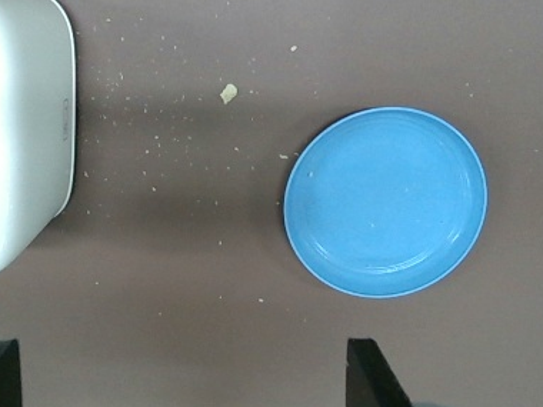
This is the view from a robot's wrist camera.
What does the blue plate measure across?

About 19.7 cm.

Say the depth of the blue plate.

Maybe 55.4 cm.

